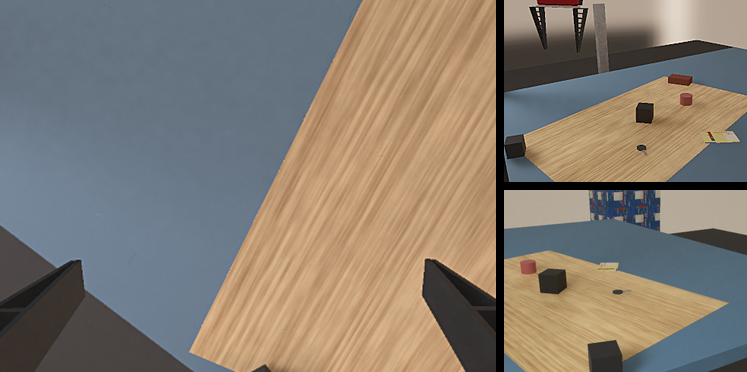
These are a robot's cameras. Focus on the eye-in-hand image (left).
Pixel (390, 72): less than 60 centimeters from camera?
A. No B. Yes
B
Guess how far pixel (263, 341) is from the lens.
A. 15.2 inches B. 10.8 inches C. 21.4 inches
A
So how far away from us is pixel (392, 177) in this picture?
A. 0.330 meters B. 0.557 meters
A
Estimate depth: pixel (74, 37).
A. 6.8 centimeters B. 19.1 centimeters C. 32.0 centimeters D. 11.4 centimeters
C
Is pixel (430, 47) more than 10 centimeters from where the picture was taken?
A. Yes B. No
A
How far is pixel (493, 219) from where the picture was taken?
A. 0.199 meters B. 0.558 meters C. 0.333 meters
C
